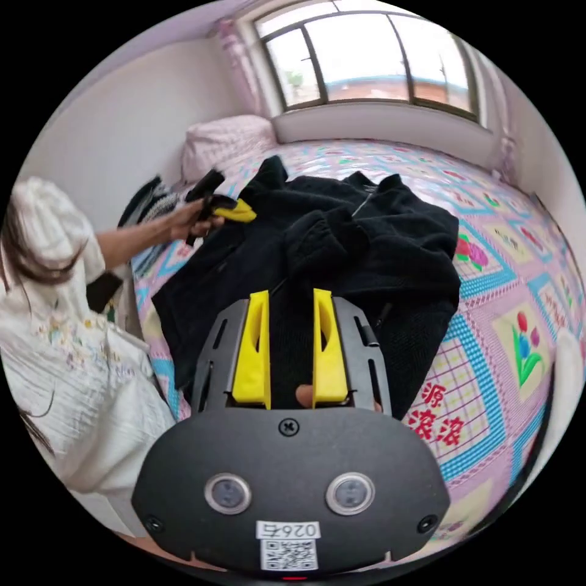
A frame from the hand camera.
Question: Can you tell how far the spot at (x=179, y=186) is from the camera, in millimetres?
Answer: 1610mm

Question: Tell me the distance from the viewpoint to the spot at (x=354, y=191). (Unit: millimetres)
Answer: 471mm

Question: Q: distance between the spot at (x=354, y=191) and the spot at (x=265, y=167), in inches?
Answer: 11.6in

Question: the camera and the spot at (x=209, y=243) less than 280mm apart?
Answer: no

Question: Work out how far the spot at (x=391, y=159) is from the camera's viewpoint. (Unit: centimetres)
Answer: 72.8cm

